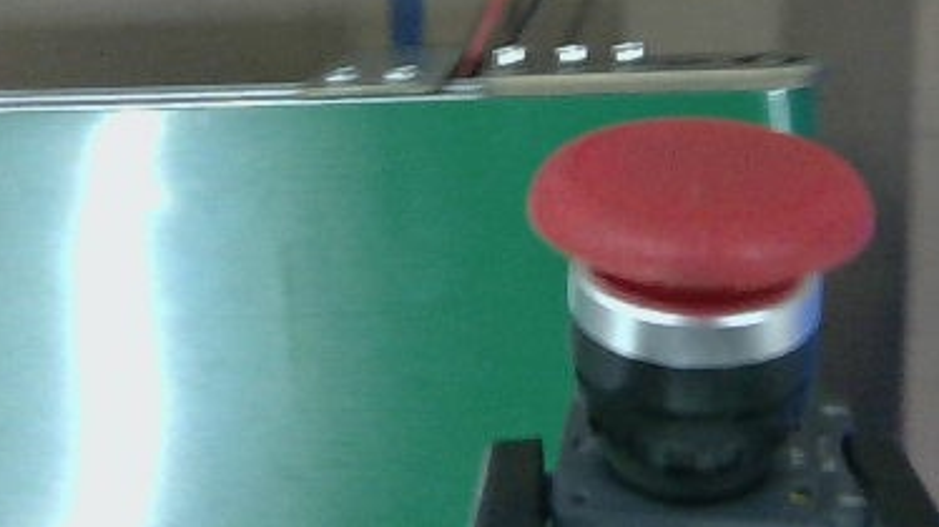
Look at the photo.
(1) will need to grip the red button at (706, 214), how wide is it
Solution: About 42 millimeters across.
